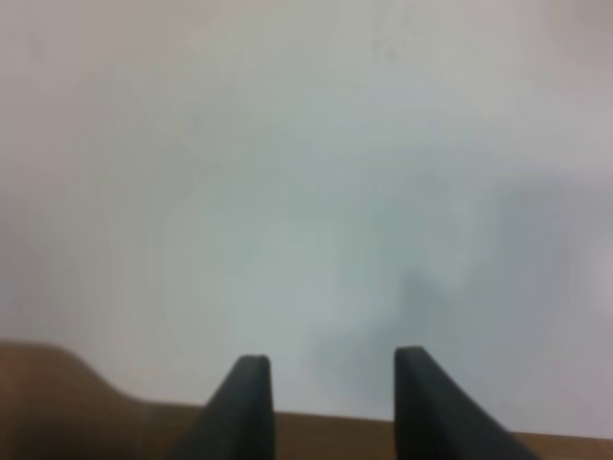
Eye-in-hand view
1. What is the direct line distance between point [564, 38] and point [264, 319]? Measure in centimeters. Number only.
26.3
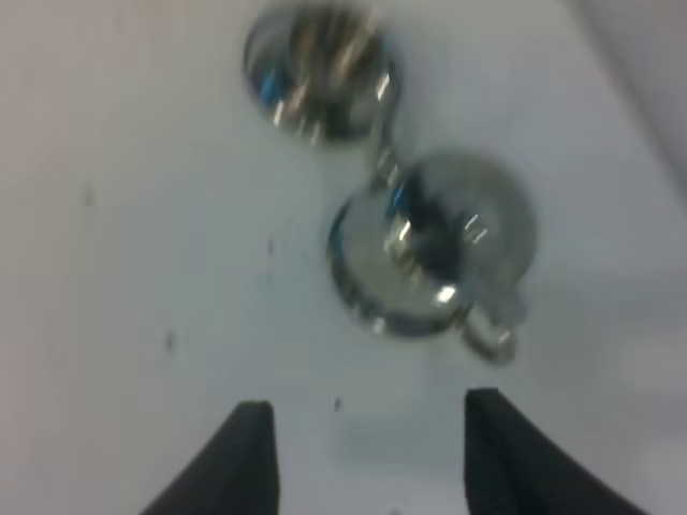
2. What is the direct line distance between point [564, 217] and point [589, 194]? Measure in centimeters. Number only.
2.8
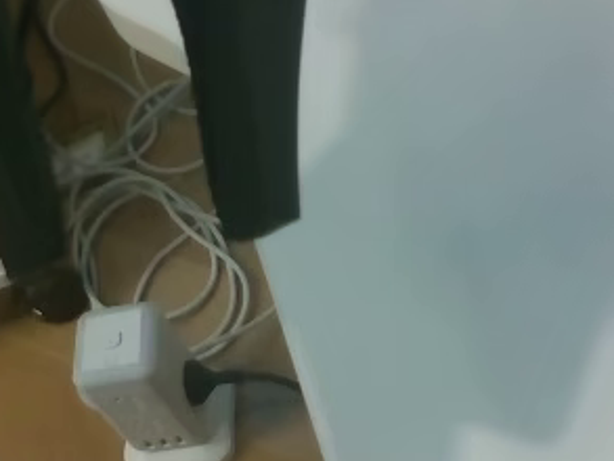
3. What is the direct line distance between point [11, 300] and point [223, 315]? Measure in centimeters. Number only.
23.6
